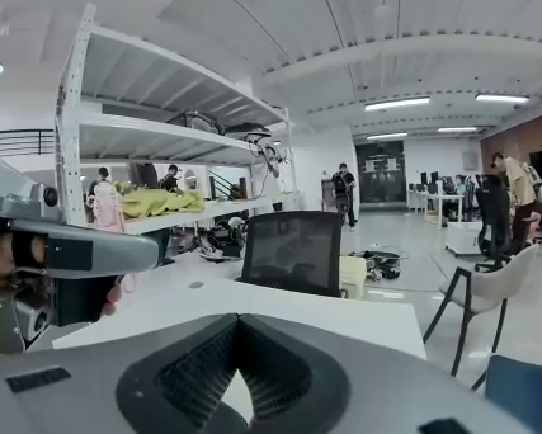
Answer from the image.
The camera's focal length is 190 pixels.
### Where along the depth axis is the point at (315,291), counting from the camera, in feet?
~2.7 feet.

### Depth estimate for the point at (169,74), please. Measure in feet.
~2.9 feet.

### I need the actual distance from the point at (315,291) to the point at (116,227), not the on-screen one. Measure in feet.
~2.8 feet.

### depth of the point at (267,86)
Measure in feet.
~9.0 feet.

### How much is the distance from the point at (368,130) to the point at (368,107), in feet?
~6.8 feet.

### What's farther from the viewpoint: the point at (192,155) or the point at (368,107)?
The point at (368,107).

